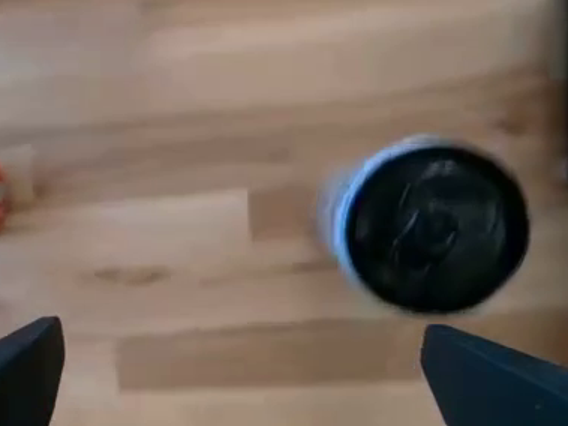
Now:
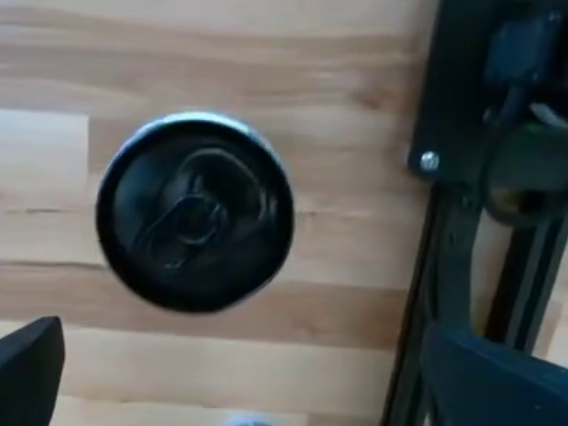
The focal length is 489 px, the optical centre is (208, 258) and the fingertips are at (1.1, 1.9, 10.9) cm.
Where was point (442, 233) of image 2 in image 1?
out of view
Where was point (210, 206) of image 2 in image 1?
[447, 214]
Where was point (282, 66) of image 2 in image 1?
[423, 113]
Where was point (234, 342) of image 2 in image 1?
[414, 385]
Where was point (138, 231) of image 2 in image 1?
[383, 249]
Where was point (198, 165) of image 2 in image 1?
[430, 183]
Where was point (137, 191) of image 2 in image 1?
[377, 214]
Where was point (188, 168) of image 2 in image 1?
[421, 188]
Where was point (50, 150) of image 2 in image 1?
[215, 225]
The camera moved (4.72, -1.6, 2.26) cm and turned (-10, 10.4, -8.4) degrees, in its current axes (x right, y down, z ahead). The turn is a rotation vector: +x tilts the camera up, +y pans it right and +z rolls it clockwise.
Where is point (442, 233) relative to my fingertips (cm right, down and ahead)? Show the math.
Same point in image 1: out of view, so can't triangulate
Depth by eye ≈ 27.1 cm
Right of the camera = (x − centre x) × depth ÷ focal length = (442 − 208) × 27.1 ÷ 489 = 13.0 cm
Down from the camera = (y − centre y) × depth ÷ focal length = (233 − 258) × 27.1 ÷ 489 = -1.4 cm
From the fingertips = (right, down, depth) − fingertips = (13.0, -1.4, 27.1) − (1.1, 1.9, 10.9) = (11.9, -3.3, 16.2) cm
Would the fingertips close on that exact spot? no
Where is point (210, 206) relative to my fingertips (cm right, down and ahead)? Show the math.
Same point in image 1: (447, 214)
Lens distortion: small
Corrected for the turn = (447, 214) rotated by (10, -10.4, 8.4) degrees = (359, 160)
Parallax in x = 359 − 210 = 149 px
Pixels from centre = 359 − 208 = 151 px
Depth = (focal length × move right − pixels from centre × move ahead) ÷ parallax = (489 × 4.72 − 151 × 2.26) ÷ 149 = (2308.08 − 341.26) ÷ 149 = 1966.82 ÷ 149 = 13.2 cm
Right of the camera = (x − centre x) × depth ÷ focal length = (210 − 208) × 13.2 ÷ 489 = 0.1 cm
Down from the camera = (y − centre y) × depth ÷ focal length = (206 − 258) × 13.2 ÷ 489 = -1.4 cm
From the fingertips = (right, down, depth) − fingertips = (0.1, -1.4, 13.2) − (1.1, 1.9, 10.9) = (-1.0, -3.3, 2.3) cm
Would the fingertips close on that exact spot? no
